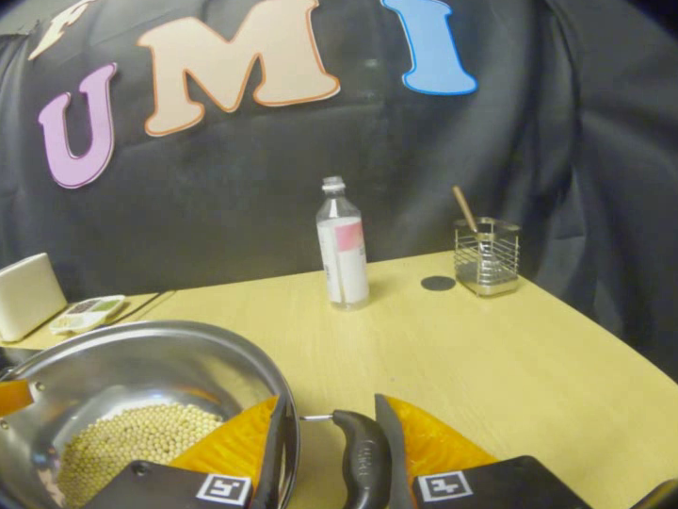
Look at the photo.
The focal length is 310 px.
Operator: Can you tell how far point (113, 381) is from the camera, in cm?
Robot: about 20 cm
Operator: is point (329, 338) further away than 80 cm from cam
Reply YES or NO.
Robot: NO
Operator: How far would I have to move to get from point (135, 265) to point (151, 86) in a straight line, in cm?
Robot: about 44 cm
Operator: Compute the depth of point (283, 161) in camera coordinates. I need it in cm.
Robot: about 51 cm
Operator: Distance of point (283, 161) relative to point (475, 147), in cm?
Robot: about 36 cm
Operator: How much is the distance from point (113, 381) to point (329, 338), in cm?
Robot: about 25 cm
